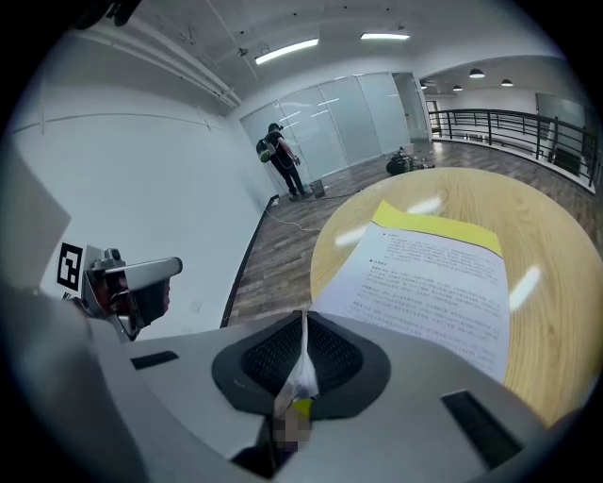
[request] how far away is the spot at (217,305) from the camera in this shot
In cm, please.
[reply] 119.3 centimeters
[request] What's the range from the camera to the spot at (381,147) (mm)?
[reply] 3328 millimeters
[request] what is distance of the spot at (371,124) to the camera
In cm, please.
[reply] 296.6 centimeters
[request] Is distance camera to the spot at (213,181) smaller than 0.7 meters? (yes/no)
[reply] no
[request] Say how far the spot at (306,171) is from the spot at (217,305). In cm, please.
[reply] 368.4 centimeters
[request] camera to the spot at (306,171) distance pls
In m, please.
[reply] 3.665 meters
